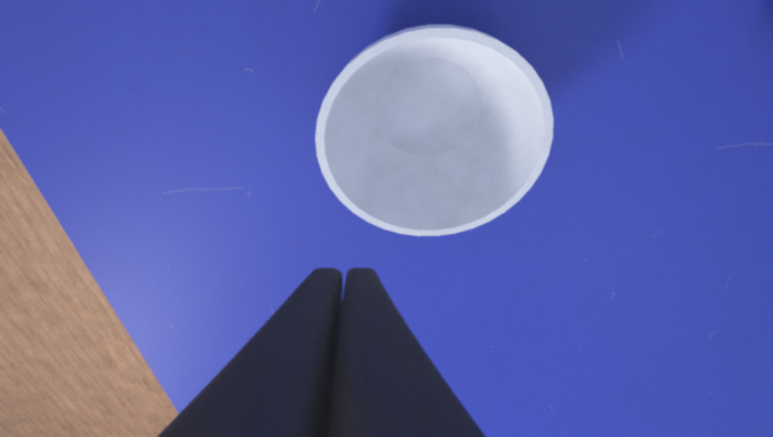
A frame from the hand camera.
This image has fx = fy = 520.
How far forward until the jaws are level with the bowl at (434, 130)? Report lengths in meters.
The bowl at (434, 130): 0.097 m.

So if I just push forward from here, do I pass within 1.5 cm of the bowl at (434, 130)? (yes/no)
no

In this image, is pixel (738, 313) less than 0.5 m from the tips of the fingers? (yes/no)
yes

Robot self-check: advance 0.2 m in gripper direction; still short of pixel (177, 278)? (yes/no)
no

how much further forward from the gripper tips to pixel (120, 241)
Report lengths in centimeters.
About 9.8 cm along the axis.

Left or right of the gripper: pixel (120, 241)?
Easy: left.

